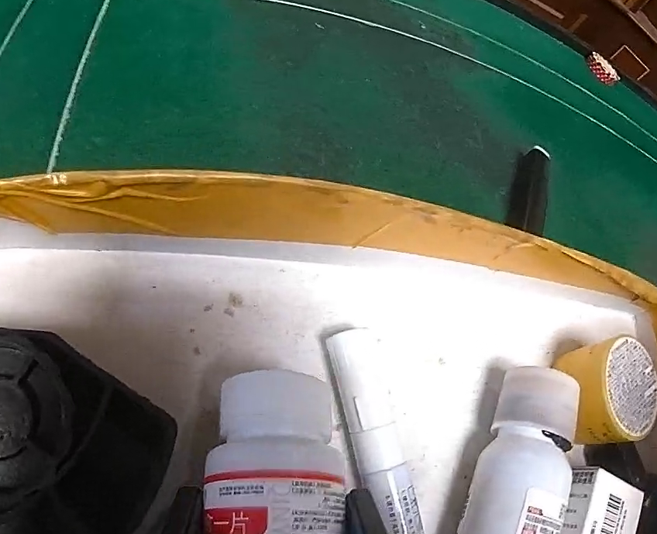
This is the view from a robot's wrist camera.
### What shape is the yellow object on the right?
A short cylinder

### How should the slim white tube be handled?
Grip it gently around its body so that it isn't crushed and its cap doesn't come off.

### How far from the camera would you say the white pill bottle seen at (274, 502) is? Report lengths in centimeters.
9.0 centimetres

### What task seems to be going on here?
The gripper seems to be picking up or putting down a white bottle with a red and white label in a white container.

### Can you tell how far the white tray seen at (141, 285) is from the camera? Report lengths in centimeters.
13.2 centimetres

